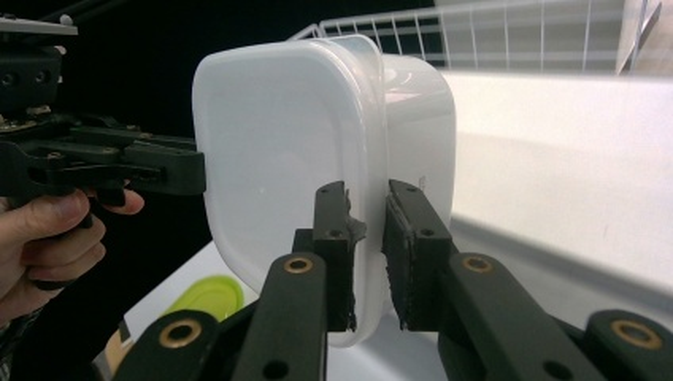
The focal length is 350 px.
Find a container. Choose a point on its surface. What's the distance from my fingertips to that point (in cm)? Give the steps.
Where the fingertips would meet: pixel (363, 210), depth ≈ 11.2 cm
Container: pixel (318, 134), depth ≈ 13.3 cm
Forward = object depth - fingertip depth = 13.3 - 11.2 = 2.1 cm
Right of the fingertips ≈ -1.6 cm
Down from the fingertips ≈ -2.8 cm
Distance = √(forward² + right² + down²) = √(2.1² + (-1.6)² + (-2.8)²) = 3.8 cm
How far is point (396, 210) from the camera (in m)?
0.095
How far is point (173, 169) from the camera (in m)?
0.179
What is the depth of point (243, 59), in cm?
16.0
